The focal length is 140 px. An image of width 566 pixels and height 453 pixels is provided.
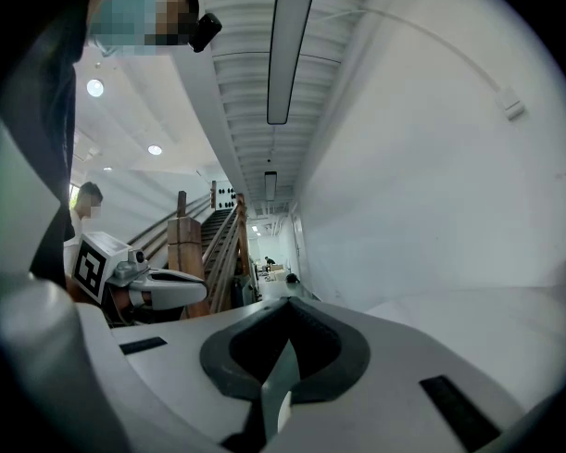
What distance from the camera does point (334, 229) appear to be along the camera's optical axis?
1563mm

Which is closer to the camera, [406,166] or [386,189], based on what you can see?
[406,166]

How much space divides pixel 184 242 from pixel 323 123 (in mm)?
1837

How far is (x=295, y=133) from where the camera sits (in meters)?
1.81

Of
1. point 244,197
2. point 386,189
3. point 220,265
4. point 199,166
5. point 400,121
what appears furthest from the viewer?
point 199,166

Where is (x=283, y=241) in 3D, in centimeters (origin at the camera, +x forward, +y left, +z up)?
(474.9, -3.0, -50.7)

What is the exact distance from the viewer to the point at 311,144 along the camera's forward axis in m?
1.92

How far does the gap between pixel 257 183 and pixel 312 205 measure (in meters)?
1.56

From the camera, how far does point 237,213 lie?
277.2cm

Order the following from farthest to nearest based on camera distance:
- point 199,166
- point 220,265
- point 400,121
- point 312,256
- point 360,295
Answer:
point 199,166, point 312,256, point 220,265, point 360,295, point 400,121

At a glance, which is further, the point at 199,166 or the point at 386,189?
the point at 199,166

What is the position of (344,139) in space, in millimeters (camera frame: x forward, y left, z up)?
(1114, -561, 812)

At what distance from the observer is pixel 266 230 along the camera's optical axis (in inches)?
189.35

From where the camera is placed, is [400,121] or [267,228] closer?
[400,121]

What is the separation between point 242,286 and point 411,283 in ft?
6.65

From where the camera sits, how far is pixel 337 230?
1.50m

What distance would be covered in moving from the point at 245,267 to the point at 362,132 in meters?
2.78

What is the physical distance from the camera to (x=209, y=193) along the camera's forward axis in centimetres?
512.5

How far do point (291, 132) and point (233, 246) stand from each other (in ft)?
6.56

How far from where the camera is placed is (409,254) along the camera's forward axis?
61.5cm

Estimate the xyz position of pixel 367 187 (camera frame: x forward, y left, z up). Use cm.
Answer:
(93.9, -63.5, 29.7)

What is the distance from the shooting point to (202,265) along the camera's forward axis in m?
0.85

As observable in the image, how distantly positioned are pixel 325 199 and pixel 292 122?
44.22 inches
